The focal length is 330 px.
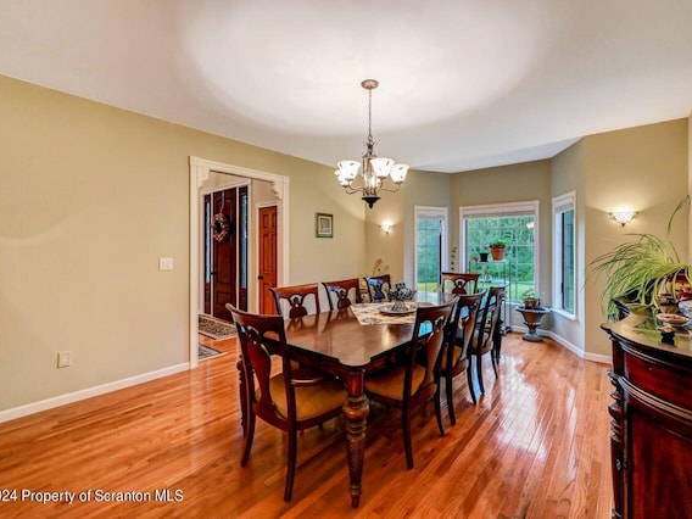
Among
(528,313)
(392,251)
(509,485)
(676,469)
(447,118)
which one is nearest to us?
(676,469)

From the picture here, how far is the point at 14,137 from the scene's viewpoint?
2724mm

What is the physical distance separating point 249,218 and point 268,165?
1478 millimetres

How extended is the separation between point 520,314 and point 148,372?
507 cm

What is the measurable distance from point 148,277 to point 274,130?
2.03 metres

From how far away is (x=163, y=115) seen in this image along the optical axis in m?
3.38

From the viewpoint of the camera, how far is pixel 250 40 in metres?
2.14

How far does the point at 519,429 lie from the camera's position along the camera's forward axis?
7.86 ft

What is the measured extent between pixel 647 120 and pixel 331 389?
4158 mm

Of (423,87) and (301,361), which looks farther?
(423,87)

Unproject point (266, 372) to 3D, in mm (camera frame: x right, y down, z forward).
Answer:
(-428, 613, 1827)

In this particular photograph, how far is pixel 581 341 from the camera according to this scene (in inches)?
154

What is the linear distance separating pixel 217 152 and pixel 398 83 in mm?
2319

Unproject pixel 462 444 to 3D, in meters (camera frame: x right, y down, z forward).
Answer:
(0.80, 1.26, 2.23)

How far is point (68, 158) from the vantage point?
9.74 feet

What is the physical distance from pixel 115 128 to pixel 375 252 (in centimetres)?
386

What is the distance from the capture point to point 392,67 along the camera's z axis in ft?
7.90

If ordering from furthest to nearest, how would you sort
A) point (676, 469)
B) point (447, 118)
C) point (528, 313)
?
point (528, 313), point (447, 118), point (676, 469)

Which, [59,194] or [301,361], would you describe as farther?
[59,194]

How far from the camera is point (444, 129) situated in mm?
3635

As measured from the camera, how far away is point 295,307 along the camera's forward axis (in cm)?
300

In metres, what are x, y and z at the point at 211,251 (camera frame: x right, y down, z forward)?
(-2.62, -0.15, 6.64)

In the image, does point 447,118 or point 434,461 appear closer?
point 434,461
